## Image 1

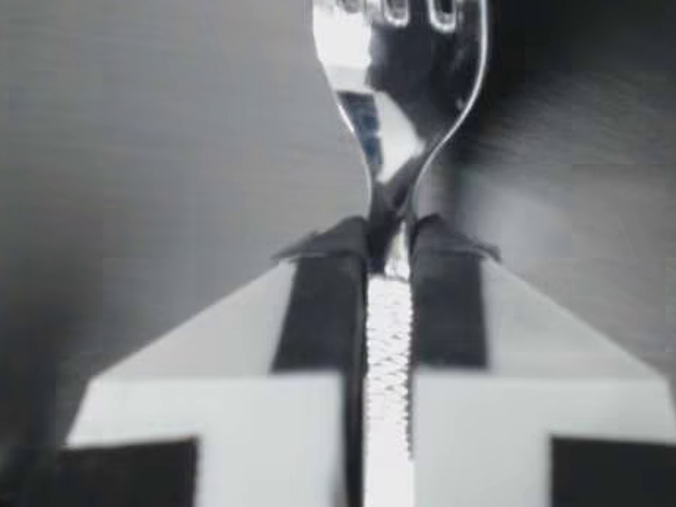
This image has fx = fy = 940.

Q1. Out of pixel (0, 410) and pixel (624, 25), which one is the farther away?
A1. pixel (0, 410)

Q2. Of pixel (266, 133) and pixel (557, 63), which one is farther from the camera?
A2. pixel (266, 133)

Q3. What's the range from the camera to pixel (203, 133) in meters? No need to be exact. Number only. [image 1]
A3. 0.19

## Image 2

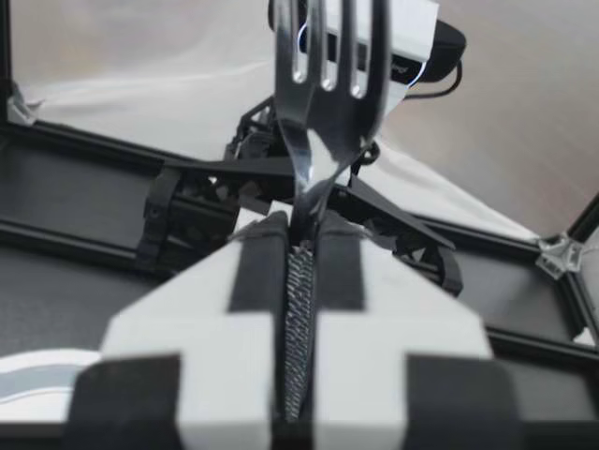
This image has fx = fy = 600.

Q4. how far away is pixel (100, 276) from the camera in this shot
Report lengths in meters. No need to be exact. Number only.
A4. 0.57

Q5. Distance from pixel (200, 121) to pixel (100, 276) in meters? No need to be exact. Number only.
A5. 0.27

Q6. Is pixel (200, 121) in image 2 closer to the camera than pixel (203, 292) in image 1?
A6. No

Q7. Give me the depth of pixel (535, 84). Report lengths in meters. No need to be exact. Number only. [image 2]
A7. 0.73

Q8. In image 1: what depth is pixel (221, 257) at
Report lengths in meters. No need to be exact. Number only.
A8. 0.20

